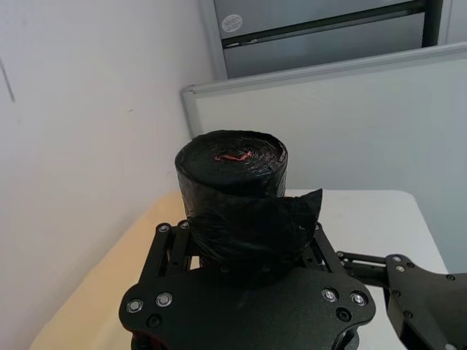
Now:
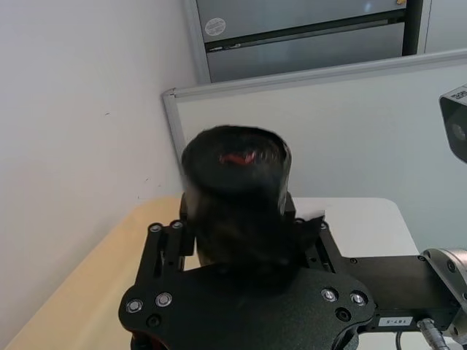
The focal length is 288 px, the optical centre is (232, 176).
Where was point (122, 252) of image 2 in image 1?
[146, 241]
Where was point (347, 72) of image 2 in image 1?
[364, 66]
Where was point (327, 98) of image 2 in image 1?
[344, 92]
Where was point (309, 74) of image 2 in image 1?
[325, 69]
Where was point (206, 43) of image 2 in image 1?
[223, 39]
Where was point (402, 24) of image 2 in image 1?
[422, 14]
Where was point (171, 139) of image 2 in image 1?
[190, 134]
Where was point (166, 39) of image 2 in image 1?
[185, 37]
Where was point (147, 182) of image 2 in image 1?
[168, 176]
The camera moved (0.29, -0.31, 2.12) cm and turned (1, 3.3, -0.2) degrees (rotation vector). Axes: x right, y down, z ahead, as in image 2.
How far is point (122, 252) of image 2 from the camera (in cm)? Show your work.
Match in image 1: (146, 241)
Lens distortion: small
With the camera's turn undone = (146, 241) rotated by (-1, -3.3, 0.2) degrees = (127, 247)
Disparity in x = 127 - 122 = 5 px, too small to triangulate
Estimated depth ~ 50.2 cm
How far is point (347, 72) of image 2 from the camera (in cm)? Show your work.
Match in image 1: (364, 66)
Lens distortion: small
With the camera's turn undone = (364, 66) rotated by (-1, -3.3, 0.2) degrees = (344, 75)
Disparity in x = 344 - 347 = -3 px, too small to triangulate
Estimated depth ~ 66.7 cm
